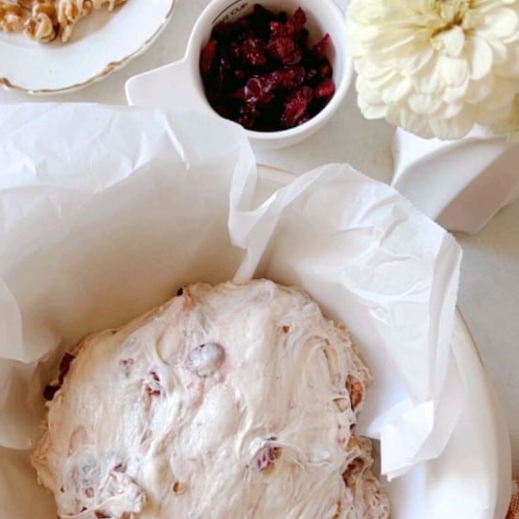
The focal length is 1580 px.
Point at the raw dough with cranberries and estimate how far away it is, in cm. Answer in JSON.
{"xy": [218, 450], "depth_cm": 75.3}
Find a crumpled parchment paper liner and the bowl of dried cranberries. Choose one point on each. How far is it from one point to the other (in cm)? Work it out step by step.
Crumpled parchment paper liner: at (99, 264), depth ~ 78.4 cm
Bowl of dried cranberries: at (258, 61), depth ~ 81.7 cm
Offset in the image plane ~ 13.4 cm
Depth offset = 81.7 - 78.4 = 3.3 cm
Distance = sqrt(offset in the image plane**2 + depth offset**2) = sqrt(13.4**2 + 3.3**2) = 13.8 cm
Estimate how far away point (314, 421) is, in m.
0.760
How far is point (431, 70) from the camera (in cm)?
66.0
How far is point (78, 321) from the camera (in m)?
0.813
